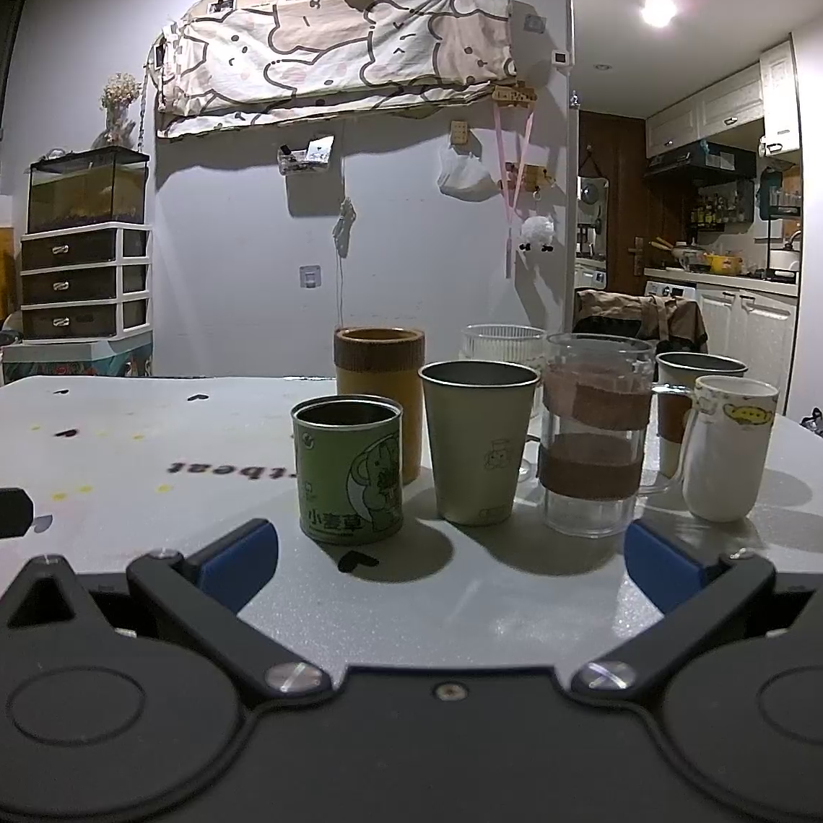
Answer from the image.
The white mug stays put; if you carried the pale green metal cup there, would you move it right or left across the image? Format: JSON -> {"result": "right"}
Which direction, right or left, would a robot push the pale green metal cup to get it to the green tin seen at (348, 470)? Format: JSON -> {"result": "left"}
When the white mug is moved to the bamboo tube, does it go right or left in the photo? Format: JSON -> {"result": "left"}
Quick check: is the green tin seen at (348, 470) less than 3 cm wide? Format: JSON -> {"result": false}
